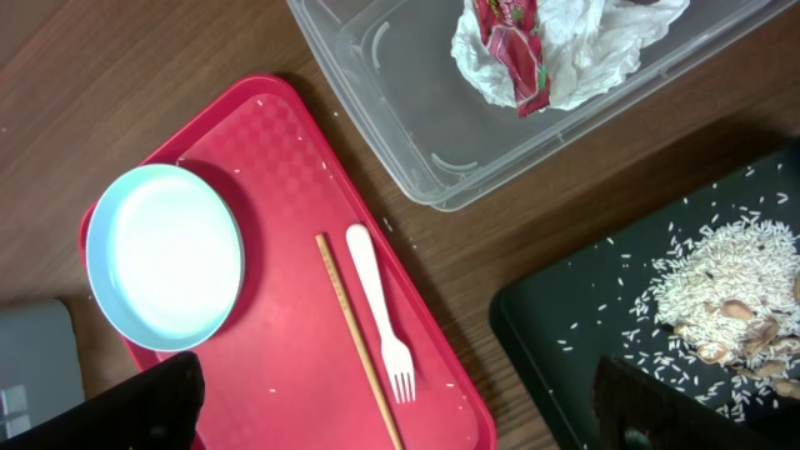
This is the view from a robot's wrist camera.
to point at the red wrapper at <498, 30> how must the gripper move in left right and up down 0.073 m to the right, 0.077 m up
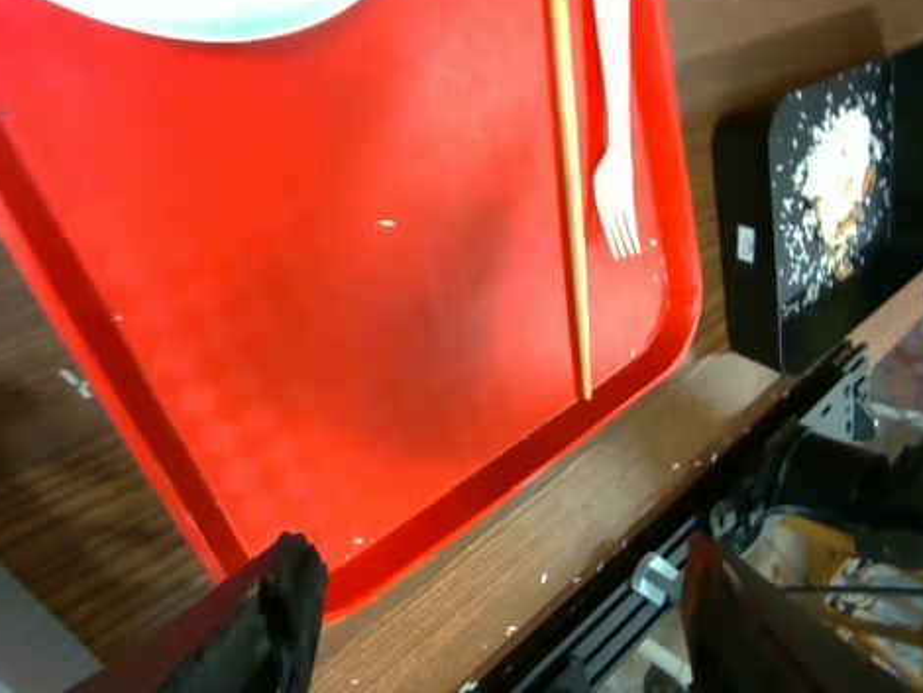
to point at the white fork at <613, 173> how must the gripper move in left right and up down 0.058 m to the right, 0.004 m up
